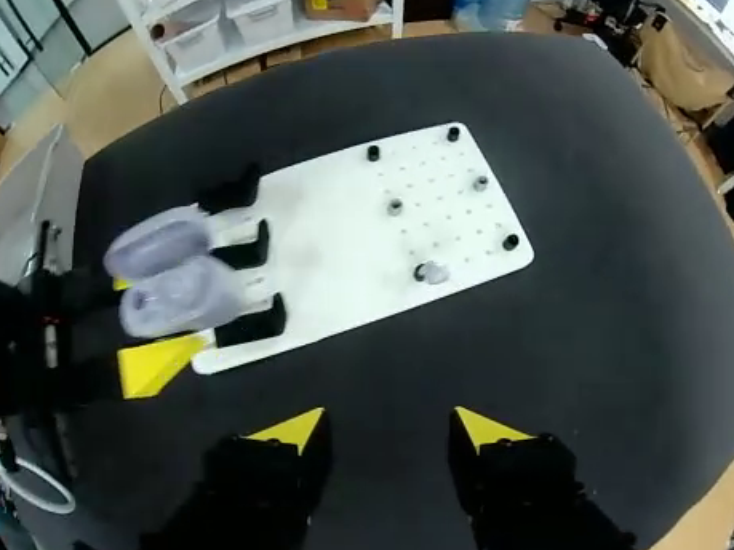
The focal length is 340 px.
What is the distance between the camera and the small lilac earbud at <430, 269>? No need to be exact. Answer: I'd estimate 23 centimeters.
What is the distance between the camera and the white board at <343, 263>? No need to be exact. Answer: I'd estimate 27 centimeters.
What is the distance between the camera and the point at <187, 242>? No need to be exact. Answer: I'd estimate 11 centimeters.
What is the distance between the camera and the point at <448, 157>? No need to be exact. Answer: I'd estimate 29 centimeters.
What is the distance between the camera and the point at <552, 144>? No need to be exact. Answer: I'd estimate 30 centimeters.
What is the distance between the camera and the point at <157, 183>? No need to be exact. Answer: I'd estimate 32 centimeters.
